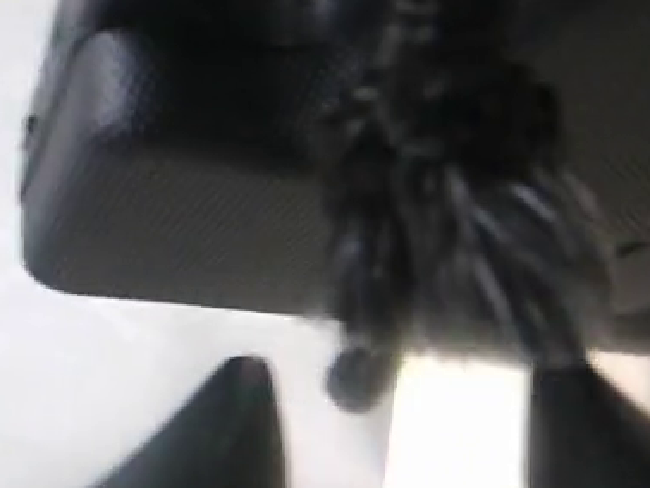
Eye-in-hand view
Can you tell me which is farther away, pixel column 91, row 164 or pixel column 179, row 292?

pixel column 179, row 292

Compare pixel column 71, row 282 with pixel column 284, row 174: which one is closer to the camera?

pixel column 284, row 174

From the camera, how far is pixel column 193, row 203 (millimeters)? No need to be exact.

168 millimeters

